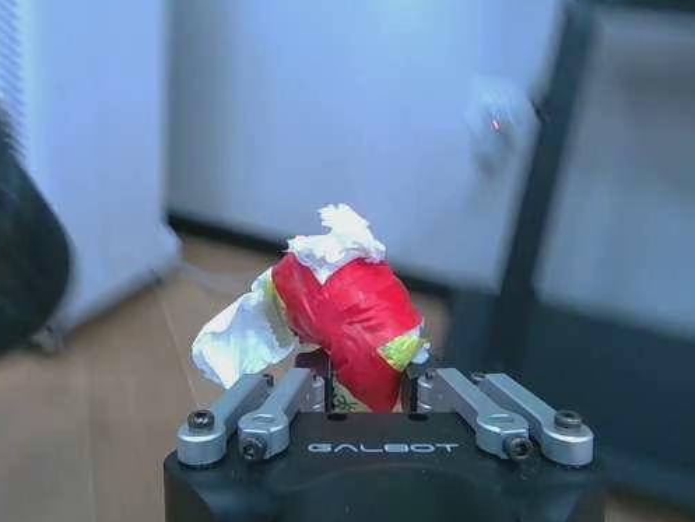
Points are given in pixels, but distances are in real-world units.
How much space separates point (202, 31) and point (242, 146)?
223 millimetres

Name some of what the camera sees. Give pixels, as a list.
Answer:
- red-and-white wrapper (341, 314)

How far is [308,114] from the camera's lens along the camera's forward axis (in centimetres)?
98.8

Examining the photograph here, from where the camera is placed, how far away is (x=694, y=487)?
577 millimetres

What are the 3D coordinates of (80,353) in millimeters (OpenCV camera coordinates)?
(-378, 131, 769)

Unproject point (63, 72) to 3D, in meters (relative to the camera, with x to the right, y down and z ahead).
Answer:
(-0.339, -0.226, 0.635)

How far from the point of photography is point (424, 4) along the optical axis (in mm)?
856

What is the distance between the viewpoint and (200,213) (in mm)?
1142

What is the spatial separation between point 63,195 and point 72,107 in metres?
0.113

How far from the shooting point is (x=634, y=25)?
78.3 centimetres

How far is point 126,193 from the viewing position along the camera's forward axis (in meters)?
0.807

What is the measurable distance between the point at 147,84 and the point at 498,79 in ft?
1.771

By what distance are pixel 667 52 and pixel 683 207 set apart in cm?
23.6

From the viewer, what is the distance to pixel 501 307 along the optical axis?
676 millimetres

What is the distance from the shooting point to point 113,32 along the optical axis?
2.278 ft

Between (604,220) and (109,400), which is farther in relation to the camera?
(604,220)

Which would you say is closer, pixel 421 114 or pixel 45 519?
pixel 45 519

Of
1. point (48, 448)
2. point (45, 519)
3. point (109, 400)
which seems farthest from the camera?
point (109, 400)
